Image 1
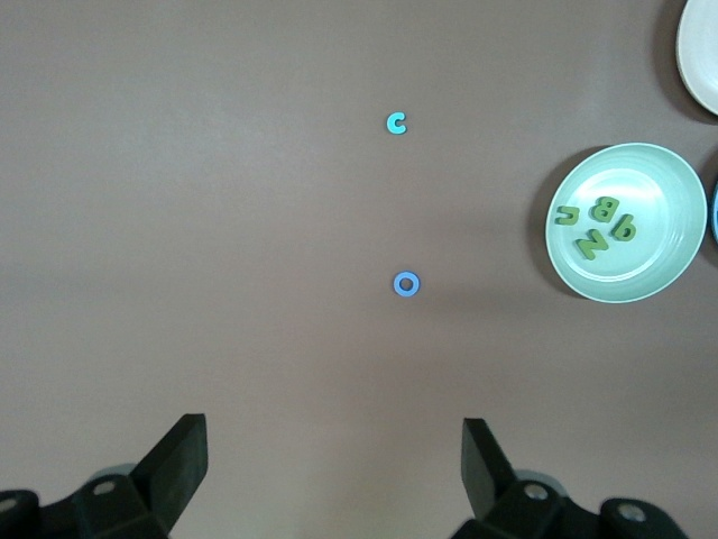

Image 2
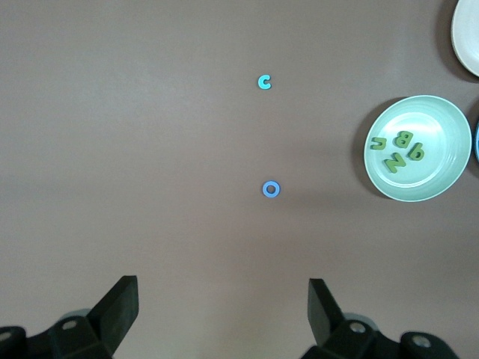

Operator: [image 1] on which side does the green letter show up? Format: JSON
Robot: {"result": "right"}
